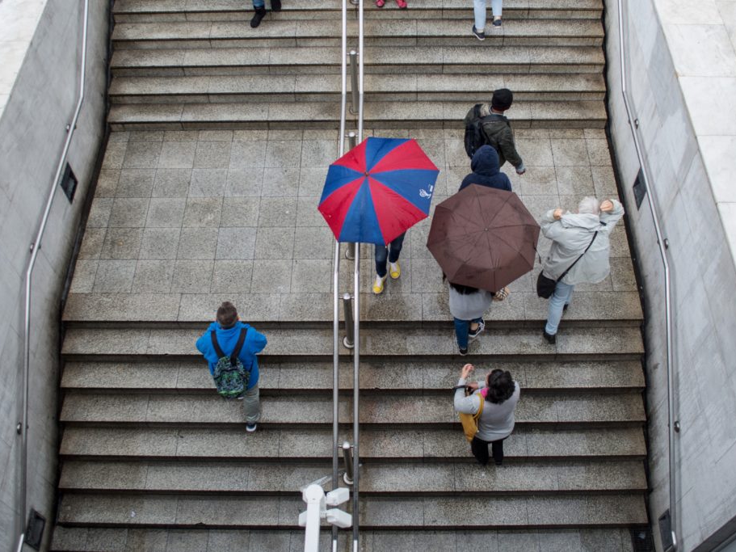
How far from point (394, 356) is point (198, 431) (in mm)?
2392

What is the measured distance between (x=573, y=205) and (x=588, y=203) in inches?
83.9

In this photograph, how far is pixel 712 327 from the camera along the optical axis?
5371 mm

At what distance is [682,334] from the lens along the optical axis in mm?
5945

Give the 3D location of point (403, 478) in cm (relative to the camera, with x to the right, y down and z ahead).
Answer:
(39, 221, 647)

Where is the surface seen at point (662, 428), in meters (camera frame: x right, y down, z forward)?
(3.14, 1.63, 6.28)

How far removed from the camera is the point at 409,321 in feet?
22.0

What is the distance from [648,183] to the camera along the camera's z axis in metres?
6.69

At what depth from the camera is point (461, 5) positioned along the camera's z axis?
852 centimetres

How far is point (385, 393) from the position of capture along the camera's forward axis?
6651 mm

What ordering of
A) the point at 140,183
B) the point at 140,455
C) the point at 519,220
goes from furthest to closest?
1. the point at 140,183
2. the point at 140,455
3. the point at 519,220

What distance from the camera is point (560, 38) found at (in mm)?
8401

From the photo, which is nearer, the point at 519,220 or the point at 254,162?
the point at 519,220

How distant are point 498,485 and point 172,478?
11.8 feet

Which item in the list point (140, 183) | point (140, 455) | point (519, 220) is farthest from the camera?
point (140, 183)

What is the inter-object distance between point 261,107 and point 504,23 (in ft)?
12.2

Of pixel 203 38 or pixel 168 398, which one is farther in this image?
pixel 203 38

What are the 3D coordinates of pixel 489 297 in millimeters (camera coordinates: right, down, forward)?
(1193, 213, 5764)

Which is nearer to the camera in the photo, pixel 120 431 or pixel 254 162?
pixel 120 431

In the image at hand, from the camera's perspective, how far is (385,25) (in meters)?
8.56

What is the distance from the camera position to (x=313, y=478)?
651cm

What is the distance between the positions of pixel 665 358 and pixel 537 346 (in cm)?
132

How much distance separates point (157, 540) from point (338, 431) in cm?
233
